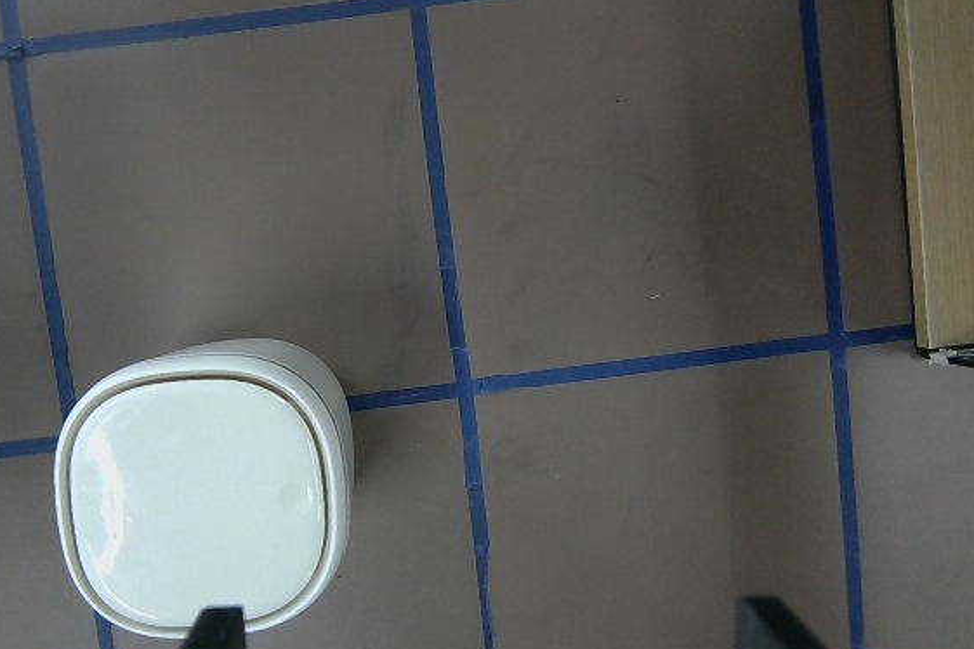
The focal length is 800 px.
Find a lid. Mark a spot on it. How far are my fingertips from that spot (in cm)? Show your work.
Where the fingertips would meet: pixel (486, 624), depth ≈ 16.0 cm
Lid: pixel (197, 485), depth ≈ 36.5 cm
Ahead = object depth − fingertip depth = 36.5 − 16.0 = 20.5 cm
Right of the fingertips ≈ -11.8 cm
Down from the fingertips ≈ 1.4 cm
Total distance = √(ahead² + right² + down²) = √(20.5² + (-11.8)² + 1.4²) = 23.7 cm
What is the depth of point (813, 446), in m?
0.510
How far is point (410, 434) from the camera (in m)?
0.502
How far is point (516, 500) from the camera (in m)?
0.508
